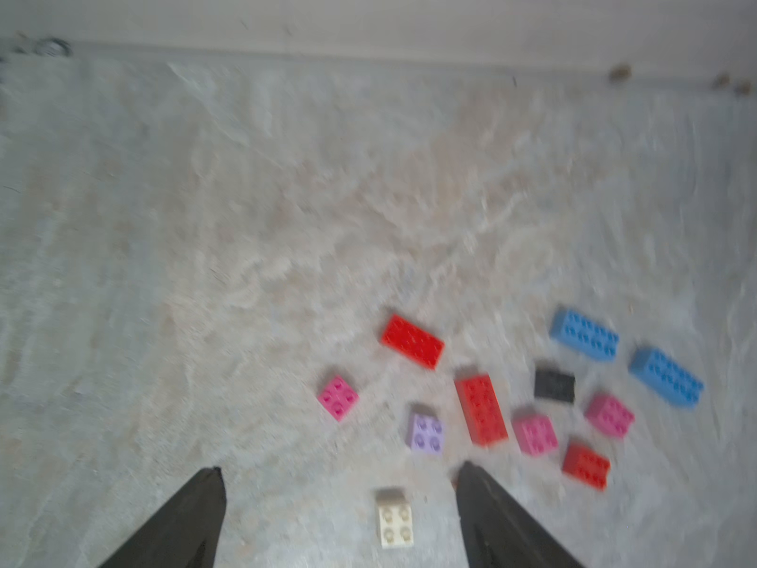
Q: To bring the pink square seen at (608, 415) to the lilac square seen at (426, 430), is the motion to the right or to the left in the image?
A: left
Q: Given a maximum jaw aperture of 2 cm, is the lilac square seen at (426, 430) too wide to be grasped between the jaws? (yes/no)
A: yes
